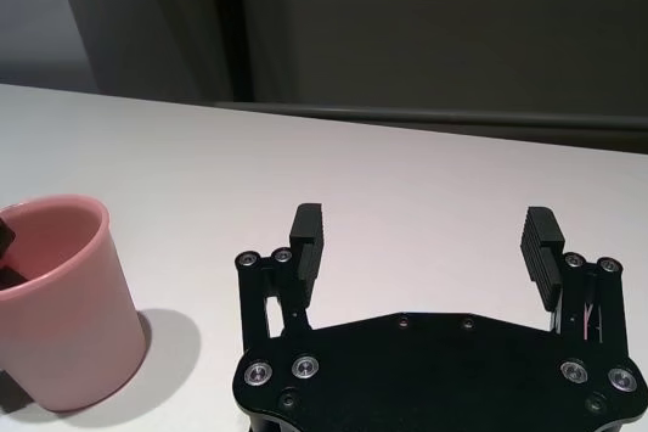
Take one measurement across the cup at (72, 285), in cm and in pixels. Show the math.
Real size ≈ 10.1 cm
Edge pixels: (72, 195), (72, 409)
Size in the image = 409 - 195 = 214 px
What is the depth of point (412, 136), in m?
0.46
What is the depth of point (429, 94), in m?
0.97
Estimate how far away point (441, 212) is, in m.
0.36
